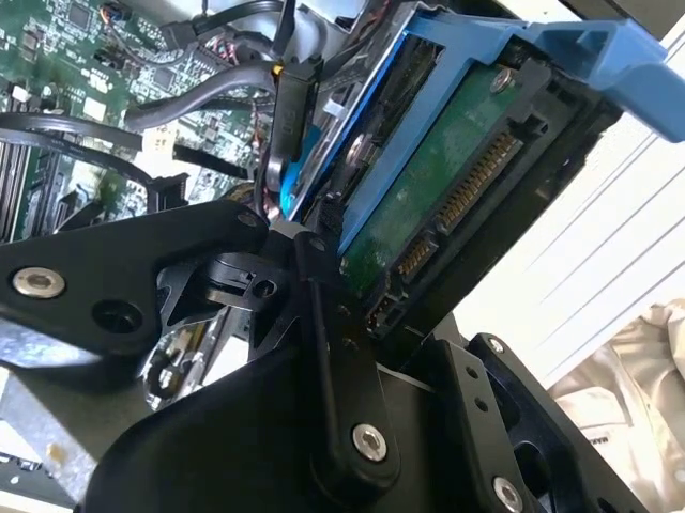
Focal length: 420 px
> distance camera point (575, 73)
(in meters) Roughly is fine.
0.08
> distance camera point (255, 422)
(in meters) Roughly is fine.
0.07
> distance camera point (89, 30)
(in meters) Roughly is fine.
0.27
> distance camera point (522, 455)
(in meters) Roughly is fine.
0.10
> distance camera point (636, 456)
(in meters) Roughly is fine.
0.59
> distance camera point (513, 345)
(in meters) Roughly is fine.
0.44
